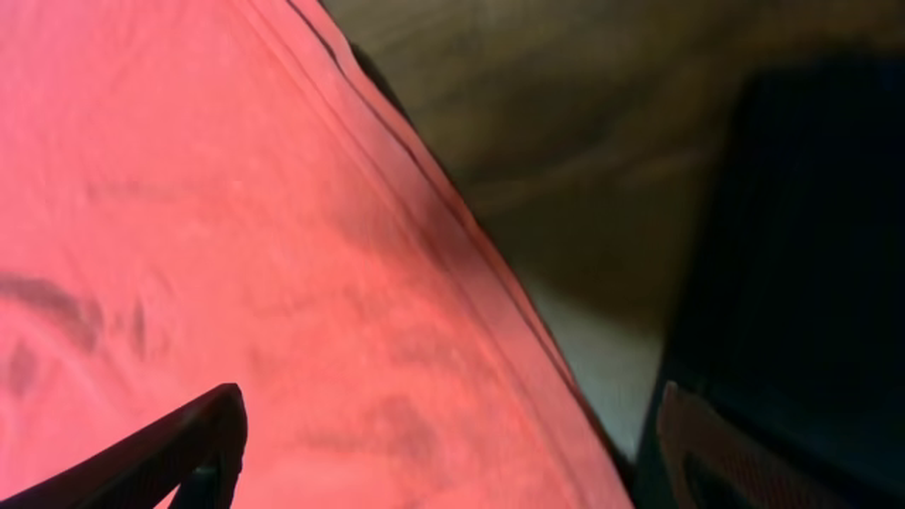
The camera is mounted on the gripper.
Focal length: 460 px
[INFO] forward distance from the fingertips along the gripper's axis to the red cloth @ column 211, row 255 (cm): 10.5
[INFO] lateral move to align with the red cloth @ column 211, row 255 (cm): left by 10.2
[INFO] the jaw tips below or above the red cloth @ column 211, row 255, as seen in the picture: below
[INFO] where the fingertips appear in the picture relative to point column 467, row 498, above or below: above
